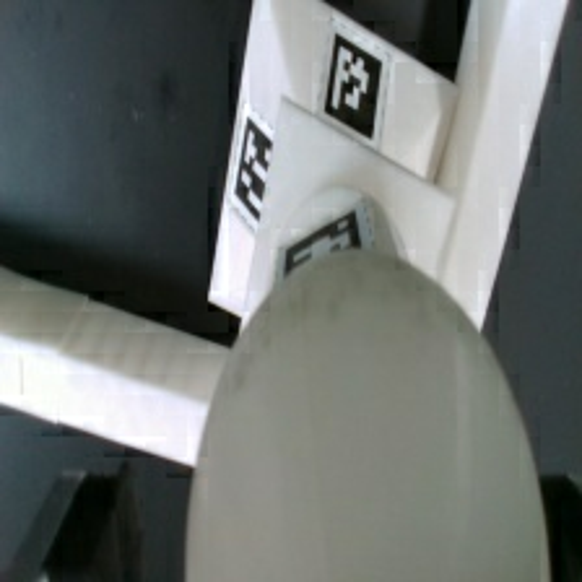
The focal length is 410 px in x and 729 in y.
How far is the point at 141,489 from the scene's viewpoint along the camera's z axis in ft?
0.748

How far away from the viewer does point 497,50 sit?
144 millimetres

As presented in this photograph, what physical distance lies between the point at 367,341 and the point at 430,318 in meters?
0.012

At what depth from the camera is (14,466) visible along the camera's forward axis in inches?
8.80

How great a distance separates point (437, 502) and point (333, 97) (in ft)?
0.364

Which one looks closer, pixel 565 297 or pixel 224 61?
pixel 224 61

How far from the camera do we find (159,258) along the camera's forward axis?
19.6cm

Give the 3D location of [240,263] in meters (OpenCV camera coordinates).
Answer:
(-0.025, -0.006, 0.185)

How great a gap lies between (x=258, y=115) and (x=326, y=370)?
104 millimetres

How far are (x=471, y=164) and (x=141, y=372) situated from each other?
144mm

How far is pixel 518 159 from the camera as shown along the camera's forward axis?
15.2 cm

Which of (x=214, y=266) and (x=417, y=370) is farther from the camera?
(x=214, y=266)

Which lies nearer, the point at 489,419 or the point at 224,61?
the point at 489,419

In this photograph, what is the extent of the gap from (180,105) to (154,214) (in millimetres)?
32

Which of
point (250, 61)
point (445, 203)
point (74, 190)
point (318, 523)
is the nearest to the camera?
point (318, 523)

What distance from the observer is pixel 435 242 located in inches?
5.00

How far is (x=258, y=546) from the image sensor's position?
0.237ft

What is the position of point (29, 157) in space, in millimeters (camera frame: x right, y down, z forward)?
(-118, -32, 183)

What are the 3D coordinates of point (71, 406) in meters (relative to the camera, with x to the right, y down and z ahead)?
(-0.097, 0.029, 0.180)

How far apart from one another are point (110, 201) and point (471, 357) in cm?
16.5

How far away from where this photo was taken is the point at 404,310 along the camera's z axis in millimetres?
79

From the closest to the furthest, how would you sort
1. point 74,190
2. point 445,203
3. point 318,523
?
1. point 318,523
2. point 445,203
3. point 74,190

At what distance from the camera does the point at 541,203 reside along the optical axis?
19.1cm
